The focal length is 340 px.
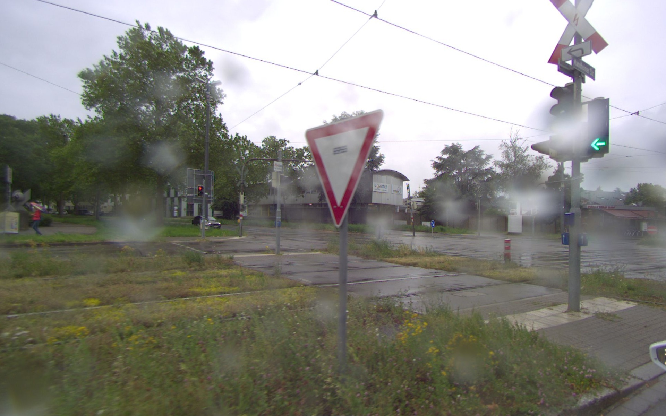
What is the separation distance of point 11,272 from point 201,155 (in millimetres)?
25407

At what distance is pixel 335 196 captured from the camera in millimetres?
2336

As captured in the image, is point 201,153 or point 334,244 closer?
point 334,244

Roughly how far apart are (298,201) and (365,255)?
999 cm

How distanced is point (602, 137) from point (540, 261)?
686 centimetres

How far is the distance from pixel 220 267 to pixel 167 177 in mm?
32796

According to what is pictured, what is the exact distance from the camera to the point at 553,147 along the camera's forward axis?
18.4 ft

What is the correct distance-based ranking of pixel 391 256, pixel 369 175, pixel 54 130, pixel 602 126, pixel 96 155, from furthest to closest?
1. pixel 54 130
2. pixel 96 155
3. pixel 391 256
4. pixel 602 126
5. pixel 369 175

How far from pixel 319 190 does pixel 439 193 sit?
48093mm

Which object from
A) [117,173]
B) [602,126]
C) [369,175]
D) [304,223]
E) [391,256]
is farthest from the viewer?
[117,173]

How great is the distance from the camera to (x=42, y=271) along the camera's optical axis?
7.64m

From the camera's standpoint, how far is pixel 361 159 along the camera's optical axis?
2160mm

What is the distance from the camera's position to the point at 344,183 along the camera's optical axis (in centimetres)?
222

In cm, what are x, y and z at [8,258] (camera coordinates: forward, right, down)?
(791, -757, 107)

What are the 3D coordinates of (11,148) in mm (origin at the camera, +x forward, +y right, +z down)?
(39800, -37708, -6975)

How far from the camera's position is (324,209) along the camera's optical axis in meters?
2.40

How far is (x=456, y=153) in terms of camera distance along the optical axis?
76.6 meters

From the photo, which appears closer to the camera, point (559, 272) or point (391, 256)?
point (559, 272)

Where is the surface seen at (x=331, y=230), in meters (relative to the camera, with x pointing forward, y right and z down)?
(2.48, -0.03, 0.14)

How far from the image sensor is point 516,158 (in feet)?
155

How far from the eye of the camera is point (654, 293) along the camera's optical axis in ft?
21.0

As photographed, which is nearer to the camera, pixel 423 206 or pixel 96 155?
pixel 96 155

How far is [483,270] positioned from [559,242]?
3697 mm
